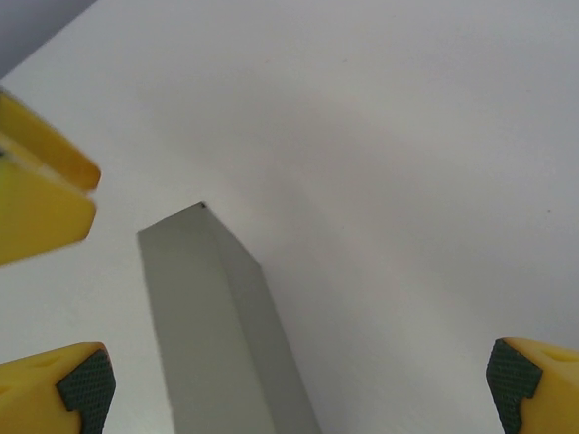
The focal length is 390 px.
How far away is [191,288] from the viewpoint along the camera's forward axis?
191 millimetres

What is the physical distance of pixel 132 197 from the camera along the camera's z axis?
0.37 m

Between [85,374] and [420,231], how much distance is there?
0.24 metres

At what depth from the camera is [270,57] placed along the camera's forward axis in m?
0.41

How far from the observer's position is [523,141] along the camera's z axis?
0.957 feet

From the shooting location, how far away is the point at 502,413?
0.09m

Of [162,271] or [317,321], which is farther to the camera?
[317,321]

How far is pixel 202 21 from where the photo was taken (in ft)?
1.53

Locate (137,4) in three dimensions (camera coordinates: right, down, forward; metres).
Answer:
(-0.207, -0.290, 0.524)

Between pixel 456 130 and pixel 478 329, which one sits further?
pixel 456 130

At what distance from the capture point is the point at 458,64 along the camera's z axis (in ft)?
1.12

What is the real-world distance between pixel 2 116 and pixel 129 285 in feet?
0.58

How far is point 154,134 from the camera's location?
0.40 m

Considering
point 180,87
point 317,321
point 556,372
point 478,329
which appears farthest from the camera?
point 180,87

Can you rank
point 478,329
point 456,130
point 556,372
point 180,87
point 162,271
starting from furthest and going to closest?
point 180,87 > point 456,130 > point 478,329 > point 162,271 > point 556,372

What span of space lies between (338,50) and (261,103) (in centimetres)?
9.6

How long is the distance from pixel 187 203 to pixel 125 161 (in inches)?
3.86

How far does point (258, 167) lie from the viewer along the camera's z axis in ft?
1.13

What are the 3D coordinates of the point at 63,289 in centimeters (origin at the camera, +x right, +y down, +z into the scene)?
(-19.7, 6.4, 34.0)

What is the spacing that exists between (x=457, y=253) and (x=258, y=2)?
1.224ft

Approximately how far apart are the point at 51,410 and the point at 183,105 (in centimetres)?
37.3

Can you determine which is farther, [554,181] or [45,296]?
[45,296]

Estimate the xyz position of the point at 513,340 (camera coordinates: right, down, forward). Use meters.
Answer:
(0.051, 0.028, 0.087)
